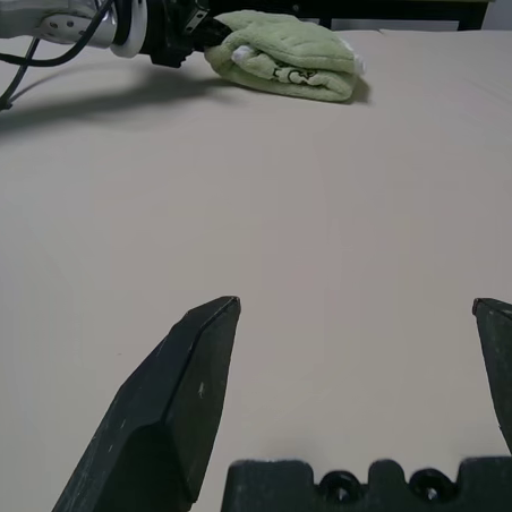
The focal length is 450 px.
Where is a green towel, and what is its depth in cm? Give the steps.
Location: (287, 56)
Endpoints: (224, 41), (362, 72)
Apparent span = √((362 − 224)² + (72 − 41)²) = 141 px
Physical span ≈ 14.9 cm
Depth = focal length × physical span ÷ apparent span = 450 × 14.9 ÷ 141 = 47.6 cm
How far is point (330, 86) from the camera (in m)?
0.464
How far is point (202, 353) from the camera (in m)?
0.100
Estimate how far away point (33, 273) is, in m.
0.236
